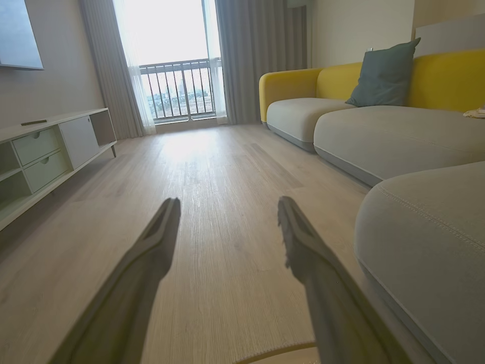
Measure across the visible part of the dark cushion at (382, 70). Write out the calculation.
Real size ~ 35.9 cm
Endpoints: (361, 66), (411, 77)
Apparent size = sqrt((411 - 361)**2 + (77 - 66)**2) = 51 px
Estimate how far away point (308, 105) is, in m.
1.988
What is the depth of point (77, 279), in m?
0.902
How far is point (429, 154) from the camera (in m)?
0.907
